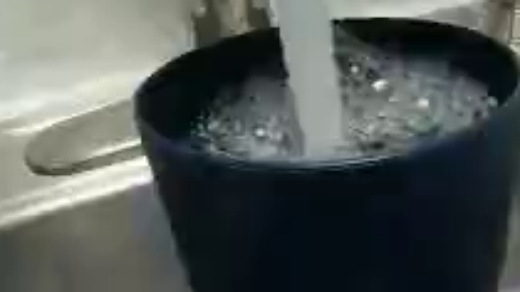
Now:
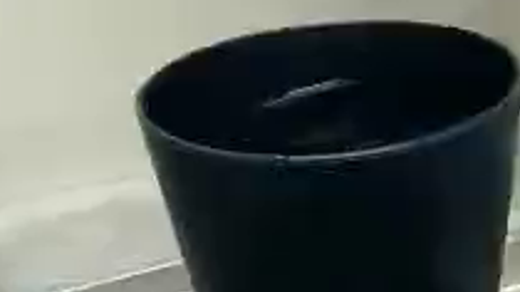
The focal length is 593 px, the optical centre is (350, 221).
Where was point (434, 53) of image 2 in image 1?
moved
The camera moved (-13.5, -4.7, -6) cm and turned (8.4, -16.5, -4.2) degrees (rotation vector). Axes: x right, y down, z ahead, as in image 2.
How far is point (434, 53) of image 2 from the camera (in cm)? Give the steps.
Match in image 1: it moved, so can't triangulate
Depth by eye ≈ 14.8 cm
